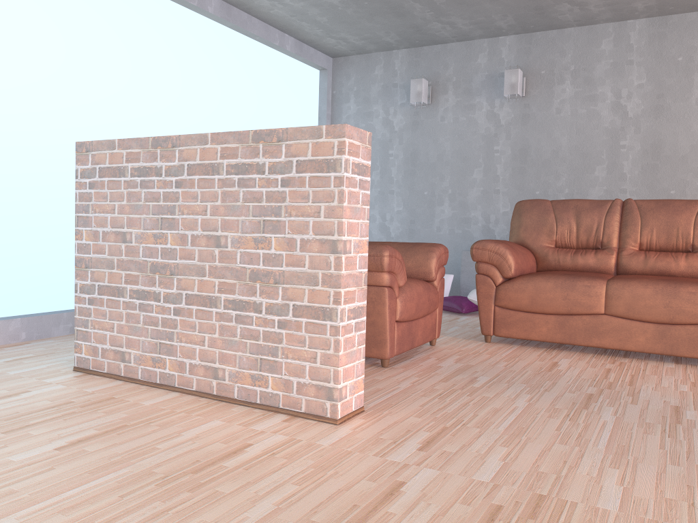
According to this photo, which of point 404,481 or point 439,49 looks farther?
point 439,49

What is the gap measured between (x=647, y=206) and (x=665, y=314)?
40.8 inches

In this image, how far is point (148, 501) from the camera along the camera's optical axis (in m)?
1.51

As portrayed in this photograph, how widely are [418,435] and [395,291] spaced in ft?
3.58

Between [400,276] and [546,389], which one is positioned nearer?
[546,389]

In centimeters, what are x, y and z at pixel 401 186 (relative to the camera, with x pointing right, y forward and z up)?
(52, 595, 74)

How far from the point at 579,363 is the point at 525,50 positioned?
320 cm

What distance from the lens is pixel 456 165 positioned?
568 centimetres

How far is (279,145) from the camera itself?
7.29ft

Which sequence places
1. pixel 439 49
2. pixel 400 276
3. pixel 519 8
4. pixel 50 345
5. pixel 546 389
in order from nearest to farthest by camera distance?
pixel 546 389 → pixel 400 276 → pixel 50 345 → pixel 519 8 → pixel 439 49

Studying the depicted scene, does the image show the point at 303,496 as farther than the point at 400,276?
No

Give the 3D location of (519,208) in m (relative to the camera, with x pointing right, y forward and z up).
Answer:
(1.27, 4.49, 0.40)

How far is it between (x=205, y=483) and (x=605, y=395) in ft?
5.99

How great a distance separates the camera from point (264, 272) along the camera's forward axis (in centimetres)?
227

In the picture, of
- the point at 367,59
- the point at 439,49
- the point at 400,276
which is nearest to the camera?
the point at 400,276

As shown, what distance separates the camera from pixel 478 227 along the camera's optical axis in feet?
18.4

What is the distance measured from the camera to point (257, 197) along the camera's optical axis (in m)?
2.28

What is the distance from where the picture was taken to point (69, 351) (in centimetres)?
324

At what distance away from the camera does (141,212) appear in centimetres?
257

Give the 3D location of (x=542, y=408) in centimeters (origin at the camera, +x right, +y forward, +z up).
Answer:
(77, 242, -59)

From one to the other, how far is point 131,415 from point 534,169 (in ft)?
13.8

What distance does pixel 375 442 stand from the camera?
6.47ft

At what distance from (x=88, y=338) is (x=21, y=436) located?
0.87m
